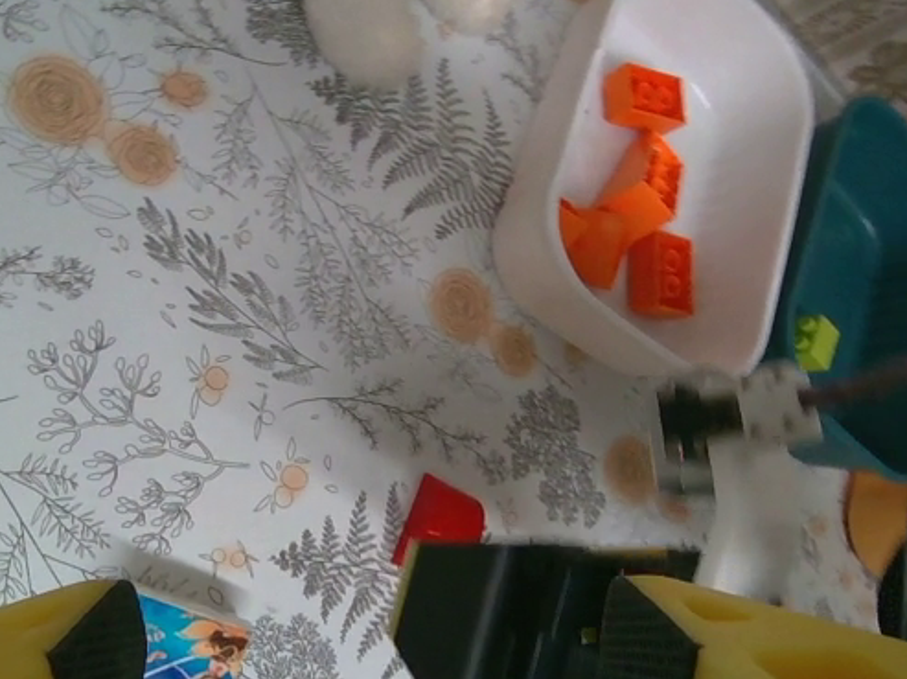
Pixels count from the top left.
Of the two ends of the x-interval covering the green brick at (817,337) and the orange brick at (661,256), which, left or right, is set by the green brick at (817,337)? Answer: right
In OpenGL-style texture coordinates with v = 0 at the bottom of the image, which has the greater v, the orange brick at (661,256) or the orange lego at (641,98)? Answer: the orange lego
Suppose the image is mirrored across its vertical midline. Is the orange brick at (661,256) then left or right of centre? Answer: left
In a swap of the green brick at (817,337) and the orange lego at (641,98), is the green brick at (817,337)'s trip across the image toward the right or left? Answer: left
